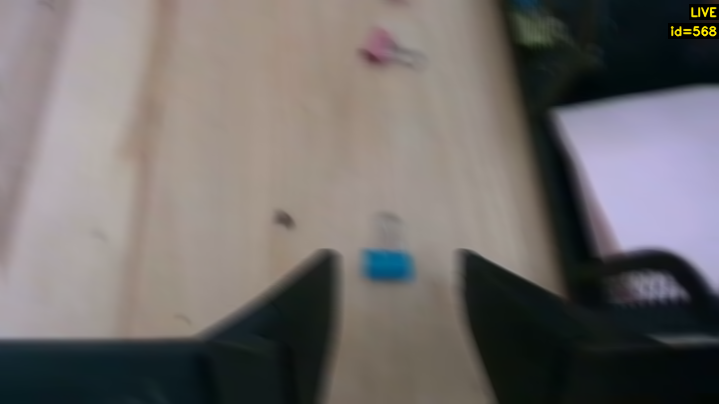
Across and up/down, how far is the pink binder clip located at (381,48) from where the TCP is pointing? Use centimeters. left by 0.2, then up by 6.4
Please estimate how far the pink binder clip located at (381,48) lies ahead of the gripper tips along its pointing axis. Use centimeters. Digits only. 8.0
